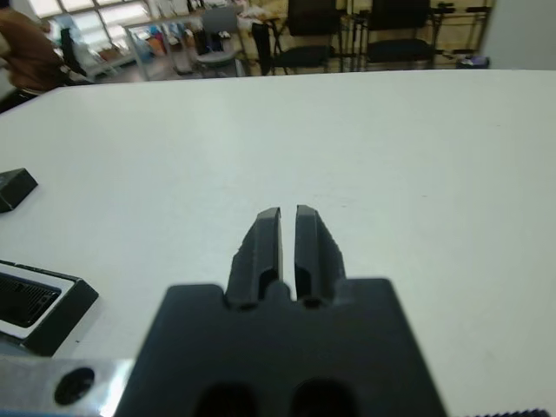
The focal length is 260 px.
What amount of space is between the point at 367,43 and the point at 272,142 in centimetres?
248.8

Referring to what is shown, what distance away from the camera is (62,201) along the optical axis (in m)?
0.29

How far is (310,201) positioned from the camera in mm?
247

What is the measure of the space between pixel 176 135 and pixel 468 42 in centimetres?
283.3

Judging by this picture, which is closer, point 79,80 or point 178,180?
point 178,180

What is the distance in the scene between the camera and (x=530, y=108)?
0.34 meters

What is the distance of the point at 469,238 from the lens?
19.3cm

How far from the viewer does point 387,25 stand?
214.7 cm

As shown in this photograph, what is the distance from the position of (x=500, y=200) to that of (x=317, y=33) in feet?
8.88

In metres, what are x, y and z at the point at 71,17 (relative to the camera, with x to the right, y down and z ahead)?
(-3.061, -2.924, 3.498)

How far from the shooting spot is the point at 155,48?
4215mm

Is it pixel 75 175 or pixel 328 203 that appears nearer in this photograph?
pixel 328 203

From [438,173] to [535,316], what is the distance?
6.03 inches

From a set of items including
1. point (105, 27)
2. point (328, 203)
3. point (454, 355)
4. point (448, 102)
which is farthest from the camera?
point (105, 27)

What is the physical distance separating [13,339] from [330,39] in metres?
2.84

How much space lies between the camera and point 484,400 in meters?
0.12

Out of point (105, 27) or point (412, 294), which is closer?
point (412, 294)

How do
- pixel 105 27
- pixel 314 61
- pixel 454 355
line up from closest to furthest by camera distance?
pixel 454 355, pixel 314 61, pixel 105 27

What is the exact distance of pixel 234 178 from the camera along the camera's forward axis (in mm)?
291

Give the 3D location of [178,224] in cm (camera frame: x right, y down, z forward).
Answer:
(-10.1, 0.1, 24.1)

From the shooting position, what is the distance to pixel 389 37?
2.23m

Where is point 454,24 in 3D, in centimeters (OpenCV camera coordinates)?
(140.4, -165.8, 210.3)

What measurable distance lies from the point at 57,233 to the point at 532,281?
39.3 cm
